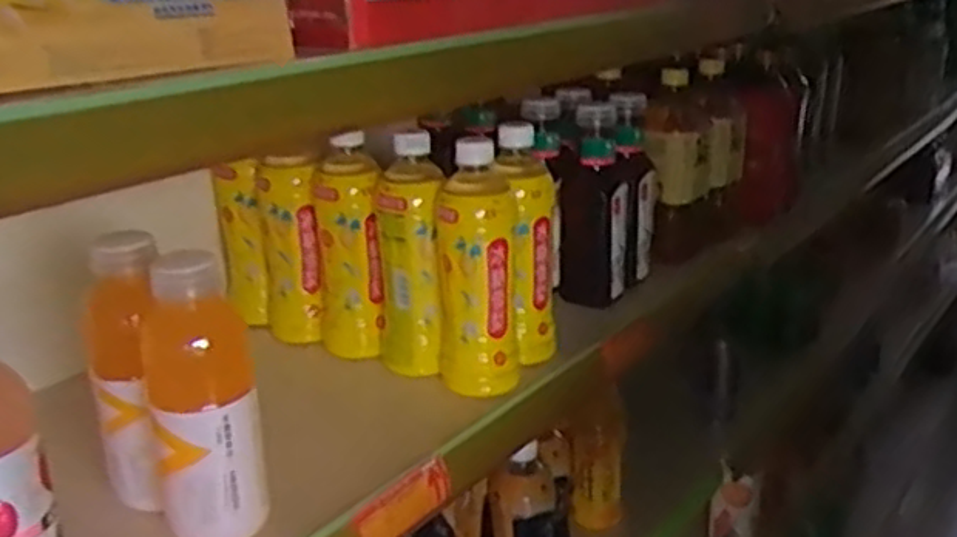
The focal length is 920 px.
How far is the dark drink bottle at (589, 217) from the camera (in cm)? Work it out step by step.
Opposite edges: (595, 102), (593, 307)
Real span ≈ 20.7 cm
Span in the image = √((595 - 593)² + (307 - 102)²) = 205 px
Depth = focal length × real span / span in the image = 920 × 20.7 / 205 = 92.9 cm
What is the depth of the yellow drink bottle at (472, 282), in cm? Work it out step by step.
Opposite edges: (475, 137), (478, 397)
Real span ≈ 21.5 cm
Span in the image = √((478 - 475)² + (397 - 137)²) = 260 px
Depth = focal length × real span / span in the image = 920 × 21.5 / 260 = 76.1 cm
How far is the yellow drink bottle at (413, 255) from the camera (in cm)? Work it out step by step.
Opposite edges: (412, 131), (408, 376)
Real span ≈ 20.8 cm
Span in the image = √((412 - 408)² + (376 - 131)²) = 245 px
Depth = focal length × real span / span in the image = 920 × 20.8 / 245 = 78.1 cm
